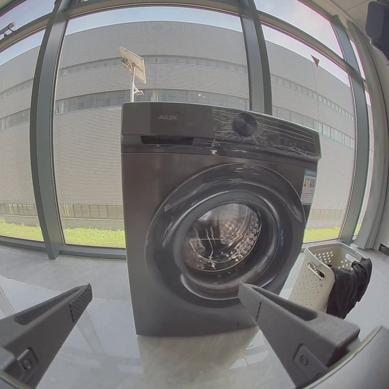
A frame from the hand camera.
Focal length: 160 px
The camera is separated from the point at (282, 170) by 42.1 centimetres.
The range offset of the point at (116, 128) beyond the point at (182, 210) is 54.1 centimetres.
Ranking the point at (51, 143) and the point at (106, 313) by depth, the farther comes out as the point at (51, 143).
The camera sees the point at (269, 173) at a depth of 38.9 centimetres.
Measured in 3D, the distance from the point at (51, 143) to the point at (106, 313) is 116.4 centimetres.
From the lens, the point at (26, 255) is about 73.8 centimetres away.
The straight-line distance between the point at (282, 170) and the point at (26, 255) is 169.4 centimetres.
